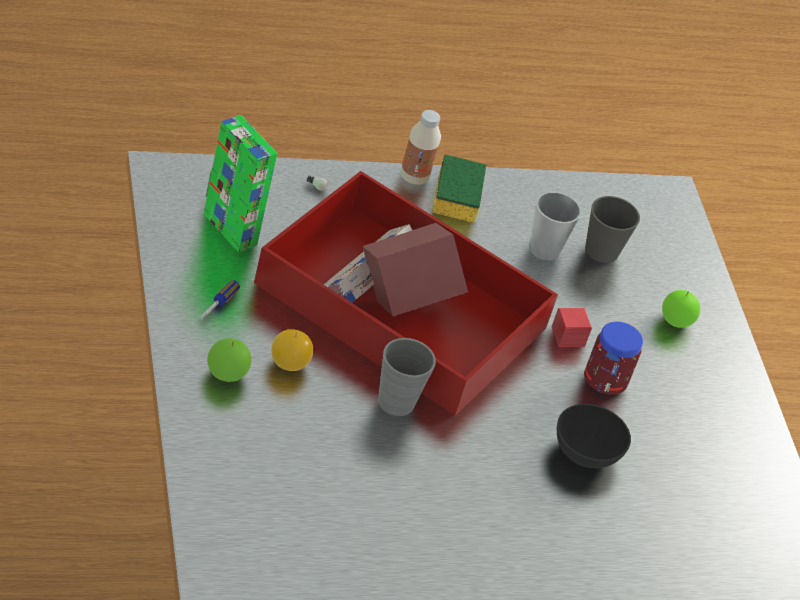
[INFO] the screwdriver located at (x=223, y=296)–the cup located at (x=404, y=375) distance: 0.3 m.
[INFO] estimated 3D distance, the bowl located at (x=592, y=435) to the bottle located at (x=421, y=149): 0.6 m.
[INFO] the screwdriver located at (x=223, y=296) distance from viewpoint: 3.2 m.
